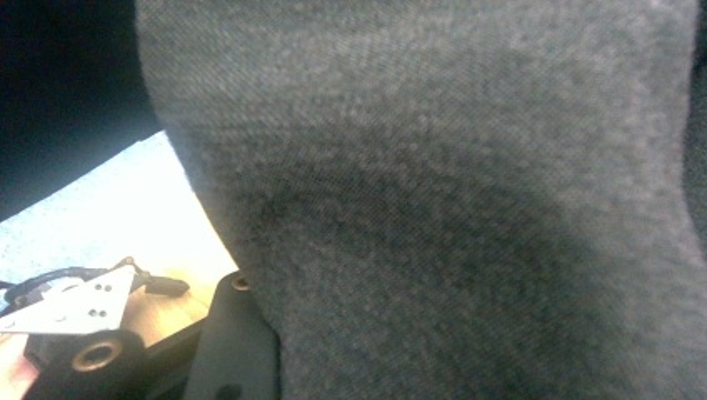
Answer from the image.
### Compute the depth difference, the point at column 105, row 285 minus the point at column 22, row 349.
About 41 millimeters.

